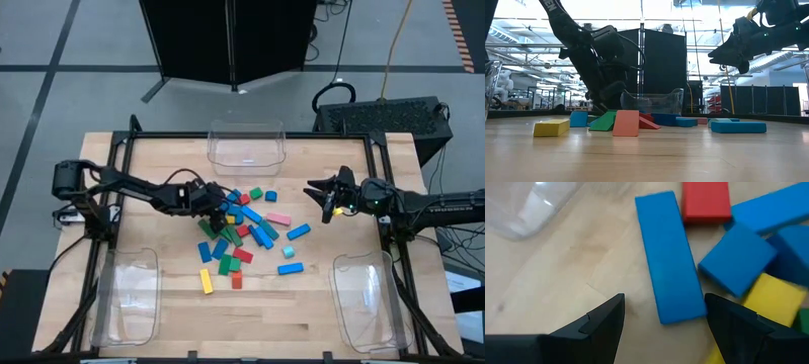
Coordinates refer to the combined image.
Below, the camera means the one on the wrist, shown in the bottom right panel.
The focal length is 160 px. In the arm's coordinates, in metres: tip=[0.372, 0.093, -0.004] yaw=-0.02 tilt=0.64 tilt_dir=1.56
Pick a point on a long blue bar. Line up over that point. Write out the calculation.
Long blue bar: pixel (669, 284)
Spot straight below the gripper: (663, 303)
Gap right in the image ≈ 0.003 m
Gap up in the image ≈ 0.010 m
Image right, in the arm's axes = (cos(yaw), sin(yaw)) = (cos(-0.02), sin(-0.02)) = (1.000, -0.020)
Image up, in the arm's axes = (-sin(yaw), cos(yaw)) = (0.020, 1.000)
Move = gap right · image right + gap up · image up = 0.003 · (1.000, -0.020) + 0.010 · (0.020, 1.000) = (0.003, 0.010) m
New position = tip + move = (0.372, 0.093) + (0.003, 0.010) = (0.375, 0.103) m
Length of the move = √(0.003² + 0.010²) = 0.010 m
Already lined up (within 0.02 m)? 0.010 < 0.02, so yes
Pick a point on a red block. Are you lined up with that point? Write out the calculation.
Red block: pixel (705, 202)
Spot straight below the gripper: (663, 303)
Gap right in the image ≈ 0.028 m
Gap up in the image ≈ 0.065 m
Image right, in the arm's axes = (cos(yaw), sin(yaw)) = (cos(-0.02), sin(-0.02)) = (1.000, -0.020)
Image up, in the arm's axes = (-sin(yaw), cos(yaw)) = (0.020, 1.000)
Move = gap right · image right + gap up · image up = 0.028 · (1.000, -0.020) + 0.065 · (0.020, 1.000) = (0.029, 0.064) m
New position = tip + move = (0.372, 0.093) + (0.029, 0.064) = (0.401, 0.157) m
Length of the move = √(0.029² + 0.064²) = 0.070 m
Lined up (within 0.02 m)? 0.070 ≥ 0.02, so no
